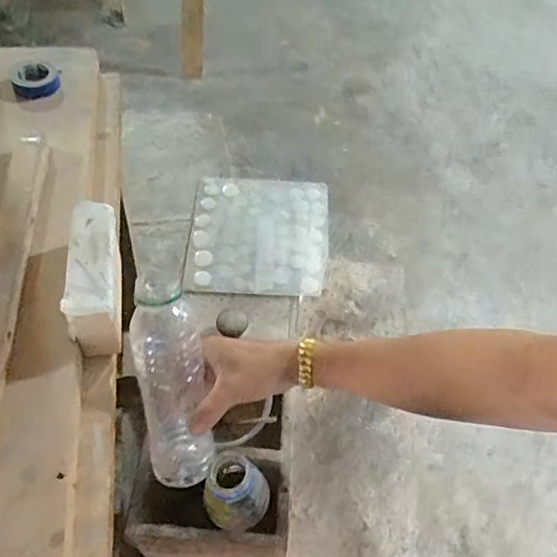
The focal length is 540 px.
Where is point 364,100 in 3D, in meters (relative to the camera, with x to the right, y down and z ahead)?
(0.327, -0.675, 2.053)

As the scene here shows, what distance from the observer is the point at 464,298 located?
5.641 feet

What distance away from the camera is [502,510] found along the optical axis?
1.227m

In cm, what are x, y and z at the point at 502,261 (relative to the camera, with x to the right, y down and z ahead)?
(71.5, -5.6, 172.7)

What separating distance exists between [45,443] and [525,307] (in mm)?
1660

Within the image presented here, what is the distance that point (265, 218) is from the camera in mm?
750

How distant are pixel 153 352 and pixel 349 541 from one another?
386 millimetres

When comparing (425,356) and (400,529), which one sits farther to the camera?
(400,529)

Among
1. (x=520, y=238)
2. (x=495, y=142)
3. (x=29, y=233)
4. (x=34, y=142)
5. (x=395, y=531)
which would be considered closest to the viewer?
(x=29, y=233)

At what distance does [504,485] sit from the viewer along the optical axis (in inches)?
48.79

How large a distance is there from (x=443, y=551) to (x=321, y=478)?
0.675 metres

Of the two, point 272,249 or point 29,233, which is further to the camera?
point 272,249

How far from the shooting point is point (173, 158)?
181.7cm

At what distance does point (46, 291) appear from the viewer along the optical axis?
482 mm

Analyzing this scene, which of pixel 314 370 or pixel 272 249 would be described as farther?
pixel 272 249

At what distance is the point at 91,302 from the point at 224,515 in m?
0.240

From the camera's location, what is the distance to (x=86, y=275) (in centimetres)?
44.2

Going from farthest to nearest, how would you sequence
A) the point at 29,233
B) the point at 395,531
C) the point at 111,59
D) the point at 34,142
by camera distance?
the point at 111,59 → the point at 395,531 → the point at 34,142 → the point at 29,233

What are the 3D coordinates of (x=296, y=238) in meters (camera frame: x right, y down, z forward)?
(0.024, -0.054, 0.726)

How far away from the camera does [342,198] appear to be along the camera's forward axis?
1985 mm

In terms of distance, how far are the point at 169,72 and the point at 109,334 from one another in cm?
191.4

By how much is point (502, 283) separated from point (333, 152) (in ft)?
2.435

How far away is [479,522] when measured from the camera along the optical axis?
122.4 cm
